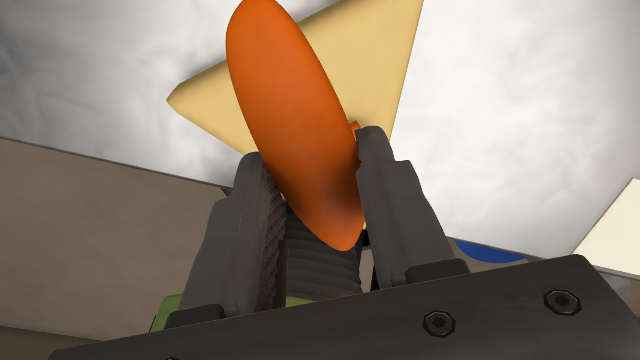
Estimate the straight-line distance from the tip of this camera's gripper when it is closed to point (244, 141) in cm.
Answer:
21.8

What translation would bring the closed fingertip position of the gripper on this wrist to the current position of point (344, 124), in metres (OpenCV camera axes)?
(0.009, -0.014, -0.027)

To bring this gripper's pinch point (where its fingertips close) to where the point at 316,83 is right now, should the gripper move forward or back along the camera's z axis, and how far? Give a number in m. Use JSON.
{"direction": "back", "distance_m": 0.037}

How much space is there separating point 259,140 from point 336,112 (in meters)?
0.027

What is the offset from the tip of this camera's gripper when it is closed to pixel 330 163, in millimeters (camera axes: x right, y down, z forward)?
(4, -2, -25)

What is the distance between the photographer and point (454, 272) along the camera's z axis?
0.076m

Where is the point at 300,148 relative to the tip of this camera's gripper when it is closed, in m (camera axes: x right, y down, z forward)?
(-0.005, -0.006, -0.030)

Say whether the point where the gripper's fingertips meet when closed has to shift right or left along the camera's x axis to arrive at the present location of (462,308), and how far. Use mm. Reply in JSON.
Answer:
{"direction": "right", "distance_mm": 22}

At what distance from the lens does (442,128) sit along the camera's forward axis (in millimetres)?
419

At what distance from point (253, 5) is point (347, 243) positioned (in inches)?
3.50

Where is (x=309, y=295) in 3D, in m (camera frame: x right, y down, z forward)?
(-0.014, 0.149, 0.509)

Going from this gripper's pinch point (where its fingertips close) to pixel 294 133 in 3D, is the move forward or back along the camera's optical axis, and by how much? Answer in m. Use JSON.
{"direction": "back", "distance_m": 0.032}

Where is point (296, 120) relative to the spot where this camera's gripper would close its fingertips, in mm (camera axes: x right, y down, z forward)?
(-6, -14, -34)

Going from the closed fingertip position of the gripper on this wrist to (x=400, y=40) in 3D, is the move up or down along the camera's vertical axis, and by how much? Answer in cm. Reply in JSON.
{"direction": "up", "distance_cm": 10.9}

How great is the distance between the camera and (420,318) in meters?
0.060

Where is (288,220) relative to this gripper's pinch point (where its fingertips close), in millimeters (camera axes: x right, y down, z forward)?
(-51, 71, 497)

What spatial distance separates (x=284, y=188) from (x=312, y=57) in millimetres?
47

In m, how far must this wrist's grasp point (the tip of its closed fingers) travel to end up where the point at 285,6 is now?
0.251

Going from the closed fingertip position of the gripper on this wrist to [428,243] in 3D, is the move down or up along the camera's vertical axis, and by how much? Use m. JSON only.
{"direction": "down", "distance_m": 0.018}

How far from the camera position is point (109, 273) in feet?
4.971
